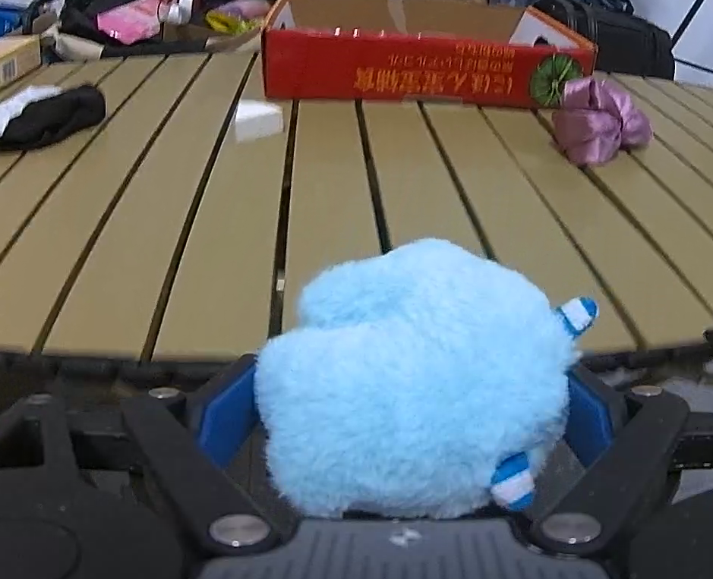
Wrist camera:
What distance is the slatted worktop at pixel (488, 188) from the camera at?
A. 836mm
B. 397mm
B
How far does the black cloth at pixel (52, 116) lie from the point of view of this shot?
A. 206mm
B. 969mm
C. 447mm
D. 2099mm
C
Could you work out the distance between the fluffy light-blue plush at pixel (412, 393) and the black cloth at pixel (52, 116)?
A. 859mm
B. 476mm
B
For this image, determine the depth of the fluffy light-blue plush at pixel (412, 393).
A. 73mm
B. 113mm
B
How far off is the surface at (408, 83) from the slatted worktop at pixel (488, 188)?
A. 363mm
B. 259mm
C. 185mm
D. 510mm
C
